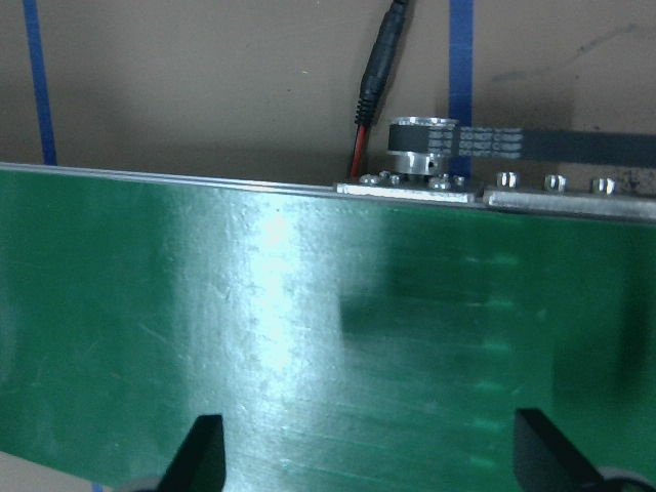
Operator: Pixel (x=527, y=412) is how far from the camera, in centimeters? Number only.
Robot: 14.0
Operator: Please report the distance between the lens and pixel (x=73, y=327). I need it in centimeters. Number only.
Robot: 21.7
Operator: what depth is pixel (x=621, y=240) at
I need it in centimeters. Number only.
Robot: 13.9
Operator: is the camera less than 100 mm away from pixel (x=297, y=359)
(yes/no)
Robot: No
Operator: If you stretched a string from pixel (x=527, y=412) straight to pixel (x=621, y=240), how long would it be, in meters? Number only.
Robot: 0.058
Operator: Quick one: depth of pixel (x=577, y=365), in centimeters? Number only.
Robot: 15.0
